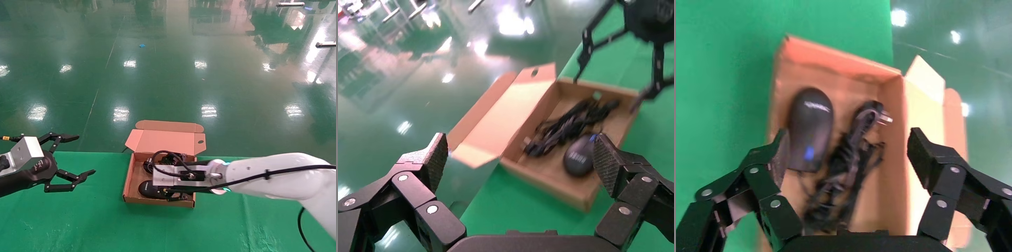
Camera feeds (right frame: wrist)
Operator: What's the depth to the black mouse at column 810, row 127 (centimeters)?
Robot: 25.1
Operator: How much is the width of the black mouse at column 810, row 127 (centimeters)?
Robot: 5.0
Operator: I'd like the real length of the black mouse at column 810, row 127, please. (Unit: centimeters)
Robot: 9.5
